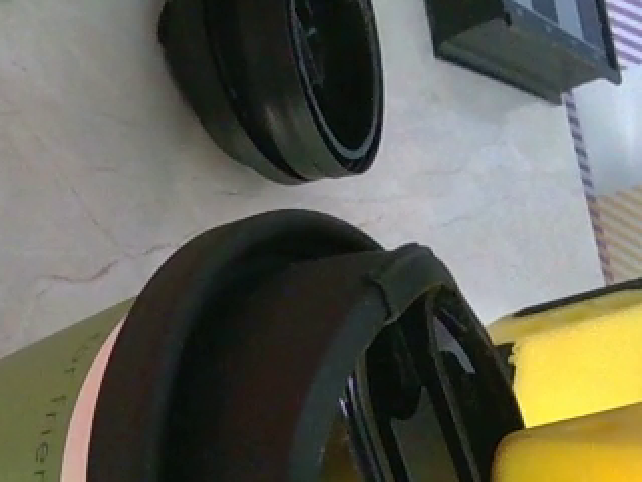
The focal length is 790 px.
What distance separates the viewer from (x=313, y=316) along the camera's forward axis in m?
0.099

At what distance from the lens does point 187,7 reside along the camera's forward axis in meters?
0.249

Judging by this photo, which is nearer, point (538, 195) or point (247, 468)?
point (247, 468)

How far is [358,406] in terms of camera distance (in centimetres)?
10.8

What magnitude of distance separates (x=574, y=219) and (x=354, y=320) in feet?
1.634

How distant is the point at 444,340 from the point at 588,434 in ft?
0.082

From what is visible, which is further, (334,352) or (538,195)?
(538,195)

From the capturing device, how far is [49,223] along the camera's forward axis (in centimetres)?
21.3

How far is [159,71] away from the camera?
264 mm

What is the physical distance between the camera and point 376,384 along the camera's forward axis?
4.53 inches

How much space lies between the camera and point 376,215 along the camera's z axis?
1.164ft

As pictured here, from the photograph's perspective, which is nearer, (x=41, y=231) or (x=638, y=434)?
(x=638, y=434)

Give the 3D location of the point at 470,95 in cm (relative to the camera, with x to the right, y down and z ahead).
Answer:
(8.3, -8.0, 46.7)

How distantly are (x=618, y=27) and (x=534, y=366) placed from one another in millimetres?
545

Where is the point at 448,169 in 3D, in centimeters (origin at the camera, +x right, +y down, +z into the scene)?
(6.5, -3.6, 42.4)

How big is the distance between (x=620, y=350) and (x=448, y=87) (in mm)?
289

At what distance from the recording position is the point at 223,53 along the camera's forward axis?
0.245 m
